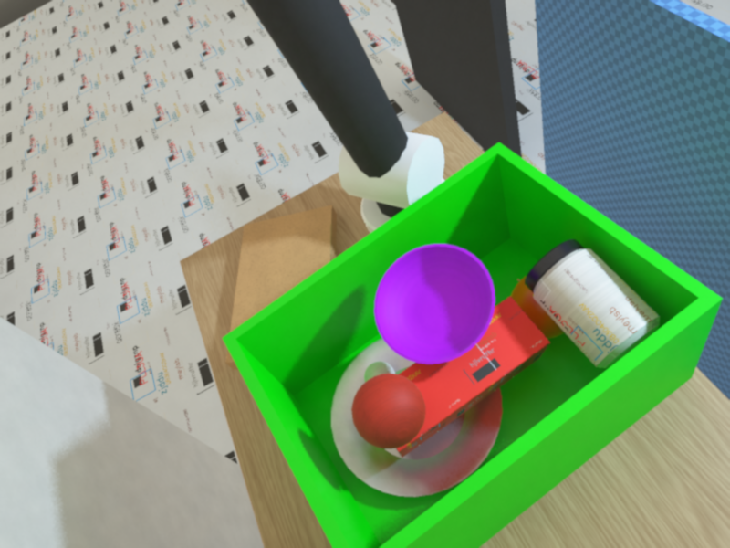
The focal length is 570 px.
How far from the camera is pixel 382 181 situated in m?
0.77

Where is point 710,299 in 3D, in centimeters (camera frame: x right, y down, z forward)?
(30.6, 2.2, 50.0)

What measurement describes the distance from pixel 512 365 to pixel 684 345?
16.3cm

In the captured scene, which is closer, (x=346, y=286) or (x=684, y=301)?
(x=684, y=301)

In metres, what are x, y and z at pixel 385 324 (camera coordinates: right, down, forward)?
(0.023, 0.057, 0.633)

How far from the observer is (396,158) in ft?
2.44

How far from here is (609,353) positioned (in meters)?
0.55

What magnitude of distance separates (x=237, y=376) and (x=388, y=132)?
401 mm

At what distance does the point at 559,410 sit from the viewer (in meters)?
0.48

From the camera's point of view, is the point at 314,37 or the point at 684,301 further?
the point at 314,37

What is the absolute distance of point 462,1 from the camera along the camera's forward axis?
1578 mm

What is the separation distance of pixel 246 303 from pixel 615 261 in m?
0.52

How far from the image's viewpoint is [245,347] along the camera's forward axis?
65.1cm

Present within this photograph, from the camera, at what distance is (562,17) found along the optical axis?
34.76 inches

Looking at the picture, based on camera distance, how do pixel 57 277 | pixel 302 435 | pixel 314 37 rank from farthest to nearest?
pixel 57 277
pixel 302 435
pixel 314 37

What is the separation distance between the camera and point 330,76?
1.986ft

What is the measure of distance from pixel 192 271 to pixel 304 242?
21.7 centimetres

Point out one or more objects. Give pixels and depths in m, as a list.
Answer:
- bowl (434,303): 0.639 m
- jar (590,302): 0.556 m
- box (475,370): 0.604 m
